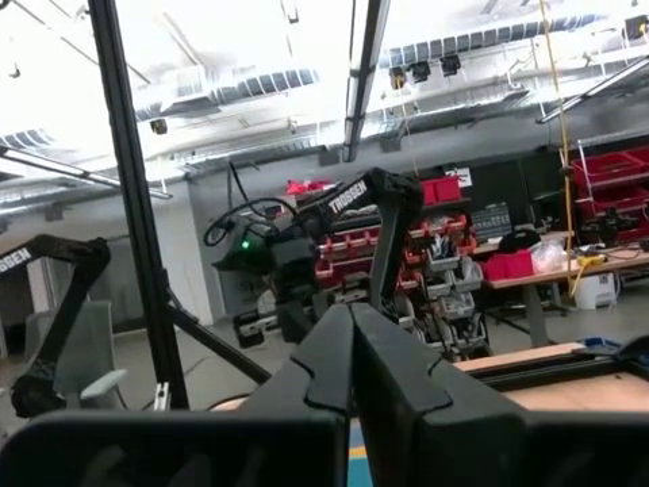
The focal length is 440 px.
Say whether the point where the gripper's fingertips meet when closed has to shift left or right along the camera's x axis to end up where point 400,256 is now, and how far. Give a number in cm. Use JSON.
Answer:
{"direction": "right", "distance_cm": 13.2}

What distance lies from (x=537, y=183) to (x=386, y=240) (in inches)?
172.86

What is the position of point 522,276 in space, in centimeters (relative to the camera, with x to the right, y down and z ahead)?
(100.3, 16.8, 226.7)

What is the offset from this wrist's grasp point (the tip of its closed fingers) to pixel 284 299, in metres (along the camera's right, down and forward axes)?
(-0.056, 0.052, 0.448)

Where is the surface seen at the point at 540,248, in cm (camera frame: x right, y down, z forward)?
(109.8, 2.4, 228.3)

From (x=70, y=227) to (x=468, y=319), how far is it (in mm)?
4351

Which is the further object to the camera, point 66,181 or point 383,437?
point 66,181

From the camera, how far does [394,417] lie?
7.0 cm

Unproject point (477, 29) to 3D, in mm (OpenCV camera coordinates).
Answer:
(1242, -1739, 3612)

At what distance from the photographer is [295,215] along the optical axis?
2.151 ft

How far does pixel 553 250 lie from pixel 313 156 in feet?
10.220

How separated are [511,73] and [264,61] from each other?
2.511 metres

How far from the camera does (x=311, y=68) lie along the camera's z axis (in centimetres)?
381.5

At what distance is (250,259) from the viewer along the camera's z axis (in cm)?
59.3

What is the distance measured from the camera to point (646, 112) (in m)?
4.864

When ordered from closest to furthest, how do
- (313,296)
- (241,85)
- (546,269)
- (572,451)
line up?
(572,451) → (313,296) → (546,269) → (241,85)

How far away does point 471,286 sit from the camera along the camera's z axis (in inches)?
87.91

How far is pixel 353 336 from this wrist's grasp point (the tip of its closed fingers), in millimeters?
21

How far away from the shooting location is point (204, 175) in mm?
5003

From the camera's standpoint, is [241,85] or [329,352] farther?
[241,85]

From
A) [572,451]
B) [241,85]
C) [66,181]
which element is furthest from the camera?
[66,181]

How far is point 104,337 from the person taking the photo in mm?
2164

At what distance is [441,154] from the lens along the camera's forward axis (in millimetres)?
4845

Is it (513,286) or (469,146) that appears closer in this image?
(513,286)

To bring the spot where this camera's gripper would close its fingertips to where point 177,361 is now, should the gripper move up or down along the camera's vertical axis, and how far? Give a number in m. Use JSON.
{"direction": "down", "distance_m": 0.180}

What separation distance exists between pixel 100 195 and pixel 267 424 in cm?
542.5

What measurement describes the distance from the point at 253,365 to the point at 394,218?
35.5 centimetres
